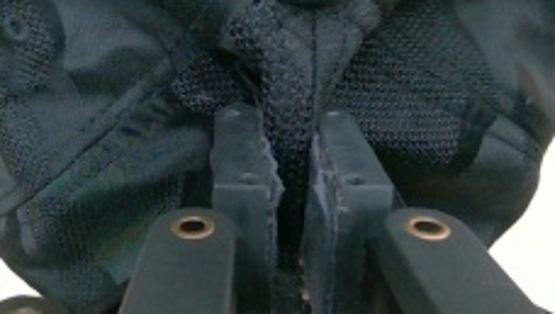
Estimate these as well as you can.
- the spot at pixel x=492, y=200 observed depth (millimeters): 132
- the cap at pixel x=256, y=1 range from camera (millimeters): 102
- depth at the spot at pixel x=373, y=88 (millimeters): 119
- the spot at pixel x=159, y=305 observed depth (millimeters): 59
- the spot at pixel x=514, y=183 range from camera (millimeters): 130
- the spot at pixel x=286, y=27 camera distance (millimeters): 101
